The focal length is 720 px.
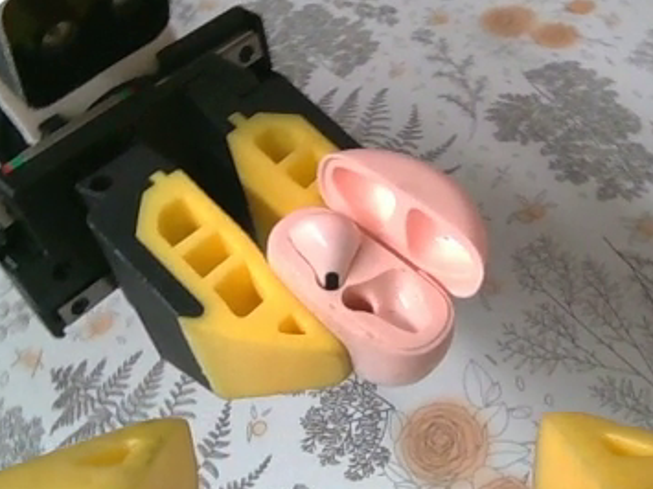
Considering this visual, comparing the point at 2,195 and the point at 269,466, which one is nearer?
the point at 2,195

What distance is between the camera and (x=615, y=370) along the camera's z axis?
0.344 meters

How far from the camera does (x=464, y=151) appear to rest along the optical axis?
1.488 feet

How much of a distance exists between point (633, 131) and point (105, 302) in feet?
1.113

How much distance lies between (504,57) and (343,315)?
1.289 feet

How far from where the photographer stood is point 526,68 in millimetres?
488

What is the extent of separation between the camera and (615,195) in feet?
1.332

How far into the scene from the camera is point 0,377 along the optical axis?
0.427m

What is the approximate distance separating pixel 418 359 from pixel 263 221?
66 millimetres

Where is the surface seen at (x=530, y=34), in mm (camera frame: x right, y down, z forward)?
(150, -155, 511)

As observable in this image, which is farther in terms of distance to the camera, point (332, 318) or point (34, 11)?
point (332, 318)

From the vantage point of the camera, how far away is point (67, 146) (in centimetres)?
18.4

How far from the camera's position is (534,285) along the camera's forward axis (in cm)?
38.3

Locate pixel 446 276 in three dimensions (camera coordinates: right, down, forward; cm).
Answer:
(2.7, 0.7, 16.3)

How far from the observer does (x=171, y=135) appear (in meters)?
0.202

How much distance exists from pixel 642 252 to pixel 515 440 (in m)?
0.126

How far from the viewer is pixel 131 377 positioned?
1.332 ft

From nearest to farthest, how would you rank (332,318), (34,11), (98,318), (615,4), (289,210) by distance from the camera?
(34,11)
(332,318)
(289,210)
(98,318)
(615,4)

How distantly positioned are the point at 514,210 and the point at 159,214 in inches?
11.19

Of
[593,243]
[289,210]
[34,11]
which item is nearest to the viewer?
[34,11]

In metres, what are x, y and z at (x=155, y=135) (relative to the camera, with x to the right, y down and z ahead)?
(-0.047, -0.030, 0.198)

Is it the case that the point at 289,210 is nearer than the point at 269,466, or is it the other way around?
the point at 289,210

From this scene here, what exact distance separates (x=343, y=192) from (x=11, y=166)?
84mm
